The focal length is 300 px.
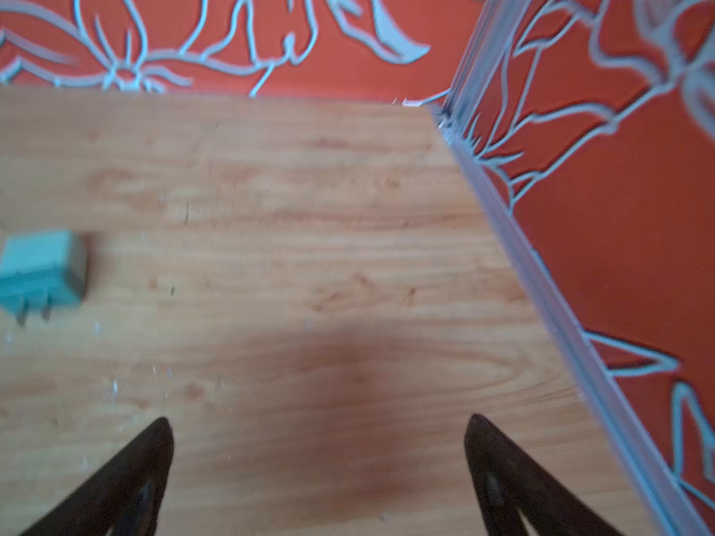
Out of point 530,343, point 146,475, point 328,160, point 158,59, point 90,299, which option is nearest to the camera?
point 146,475

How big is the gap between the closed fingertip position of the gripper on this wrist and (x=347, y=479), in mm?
98

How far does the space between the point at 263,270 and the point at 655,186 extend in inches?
12.04

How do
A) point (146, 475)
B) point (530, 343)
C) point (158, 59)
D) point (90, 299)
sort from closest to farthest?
point (146, 475) → point (90, 299) → point (530, 343) → point (158, 59)

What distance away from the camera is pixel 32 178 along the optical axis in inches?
9.22

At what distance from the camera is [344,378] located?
0.660 feet

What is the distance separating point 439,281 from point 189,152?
27.5 cm

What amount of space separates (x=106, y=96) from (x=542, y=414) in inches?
20.36

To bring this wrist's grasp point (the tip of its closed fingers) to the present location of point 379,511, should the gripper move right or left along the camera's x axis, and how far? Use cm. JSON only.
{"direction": "right", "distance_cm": 2.2}

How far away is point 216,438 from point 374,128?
351mm

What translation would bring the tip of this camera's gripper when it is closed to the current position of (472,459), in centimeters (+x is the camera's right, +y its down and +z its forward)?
(4.6, 0.6, 0.3)

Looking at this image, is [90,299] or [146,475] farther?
[90,299]

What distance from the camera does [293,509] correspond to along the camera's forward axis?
15.8 centimetres

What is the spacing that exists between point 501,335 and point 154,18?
48.3cm

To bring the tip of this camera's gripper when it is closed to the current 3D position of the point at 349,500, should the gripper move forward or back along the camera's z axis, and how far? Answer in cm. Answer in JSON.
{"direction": "forward", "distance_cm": 7.1}

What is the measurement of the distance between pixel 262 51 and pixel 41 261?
34.3 cm

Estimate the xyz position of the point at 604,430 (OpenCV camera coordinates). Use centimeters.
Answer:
(16.2, 10.1, 22.4)

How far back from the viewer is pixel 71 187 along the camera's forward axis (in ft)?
0.781

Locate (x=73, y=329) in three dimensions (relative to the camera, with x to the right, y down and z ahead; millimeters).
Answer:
(-190, 39, 179)

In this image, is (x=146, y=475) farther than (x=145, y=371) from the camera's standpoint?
No

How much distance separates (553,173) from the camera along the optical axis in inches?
13.22

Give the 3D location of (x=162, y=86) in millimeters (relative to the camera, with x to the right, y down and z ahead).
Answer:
(-262, -226, 367)

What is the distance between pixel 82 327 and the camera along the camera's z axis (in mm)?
180

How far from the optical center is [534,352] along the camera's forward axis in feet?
0.805

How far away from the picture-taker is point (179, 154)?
0.287 m

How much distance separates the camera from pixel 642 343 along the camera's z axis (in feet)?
0.891

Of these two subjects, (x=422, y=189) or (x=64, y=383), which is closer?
(x=64, y=383)
